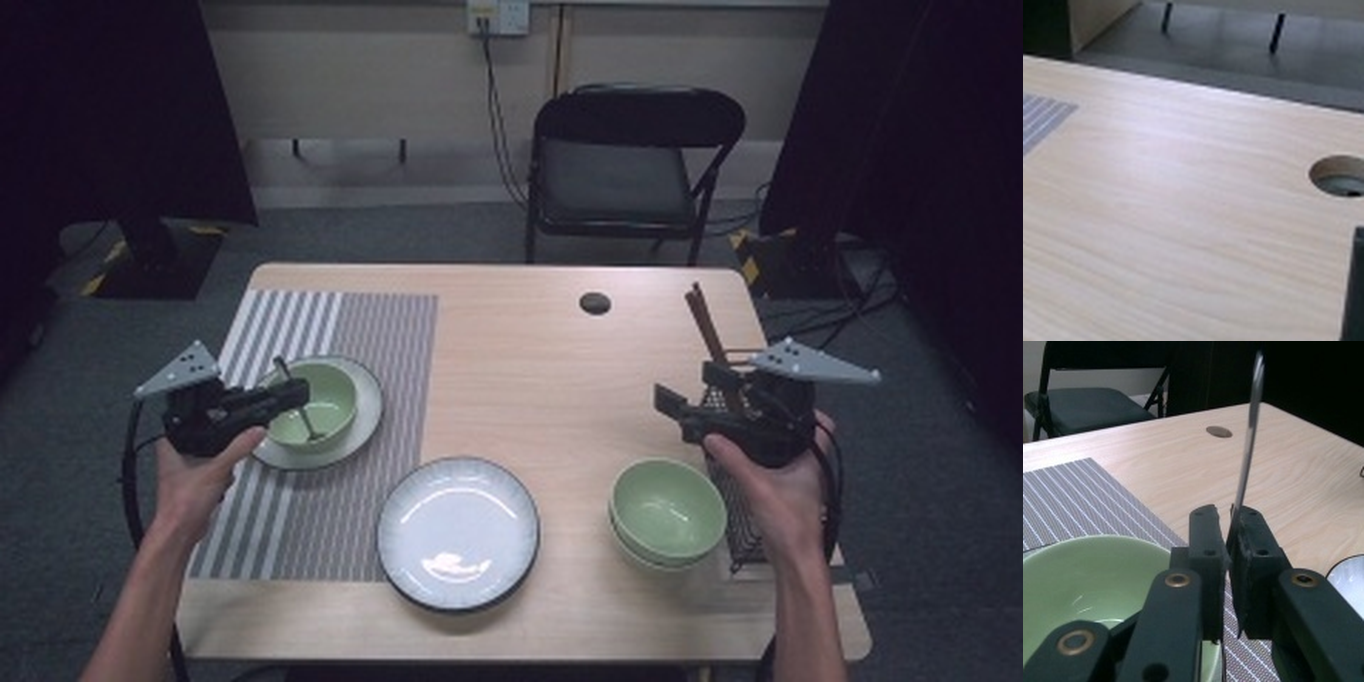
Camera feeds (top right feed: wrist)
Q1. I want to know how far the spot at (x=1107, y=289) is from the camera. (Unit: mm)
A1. The depth is 375 mm.

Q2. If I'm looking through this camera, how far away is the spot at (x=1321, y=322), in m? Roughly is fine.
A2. 0.35 m or so.

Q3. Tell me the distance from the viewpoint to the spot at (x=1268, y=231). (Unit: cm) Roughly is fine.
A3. Roughly 41 cm.

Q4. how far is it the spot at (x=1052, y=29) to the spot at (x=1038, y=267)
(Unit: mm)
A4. roughly 1310 mm

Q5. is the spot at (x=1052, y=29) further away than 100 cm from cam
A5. yes

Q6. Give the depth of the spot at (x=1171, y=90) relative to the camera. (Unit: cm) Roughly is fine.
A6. I'd say 57 cm.

